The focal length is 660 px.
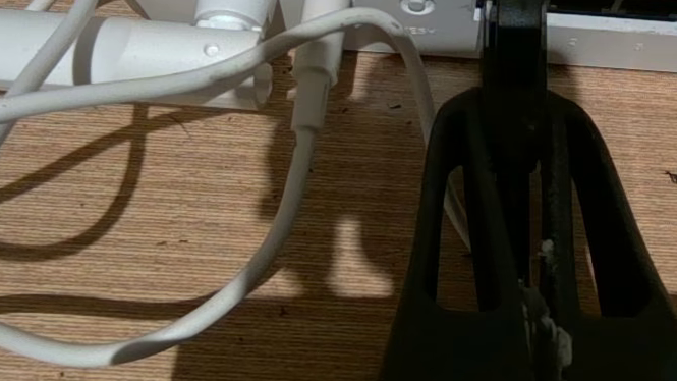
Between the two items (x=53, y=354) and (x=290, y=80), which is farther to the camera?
(x=290, y=80)

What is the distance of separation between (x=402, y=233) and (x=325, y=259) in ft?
0.050

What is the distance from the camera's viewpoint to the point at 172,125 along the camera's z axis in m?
0.142

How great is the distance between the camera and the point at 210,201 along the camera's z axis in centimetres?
13.5

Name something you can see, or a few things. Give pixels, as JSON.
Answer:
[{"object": "ethernet cable", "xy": [511, 50]}]

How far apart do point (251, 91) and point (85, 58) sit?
0.087 ft

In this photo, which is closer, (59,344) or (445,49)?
(59,344)

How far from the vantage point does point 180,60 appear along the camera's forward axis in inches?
4.56

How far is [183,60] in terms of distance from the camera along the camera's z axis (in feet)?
0.380

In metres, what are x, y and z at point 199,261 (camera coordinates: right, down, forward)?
(-0.025, 0.013, 0.131)

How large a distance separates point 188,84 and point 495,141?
0.162ft

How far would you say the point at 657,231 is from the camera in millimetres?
126

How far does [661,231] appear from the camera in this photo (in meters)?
0.126

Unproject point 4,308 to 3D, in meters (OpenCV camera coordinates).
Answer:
(-0.059, 0.021, 0.132)

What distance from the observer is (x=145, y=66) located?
11.6 centimetres

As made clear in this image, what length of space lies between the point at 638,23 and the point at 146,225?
10.3cm

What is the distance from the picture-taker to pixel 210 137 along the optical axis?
0.460ft
